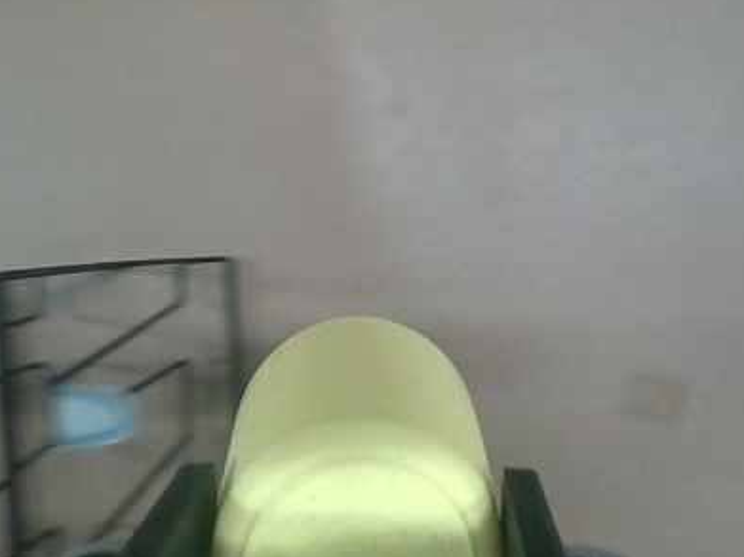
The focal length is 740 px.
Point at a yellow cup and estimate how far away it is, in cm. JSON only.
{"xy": [358, 531], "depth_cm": 13.3}
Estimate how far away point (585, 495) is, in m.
0.382
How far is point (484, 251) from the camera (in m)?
0.385
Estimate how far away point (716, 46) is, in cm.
37.7
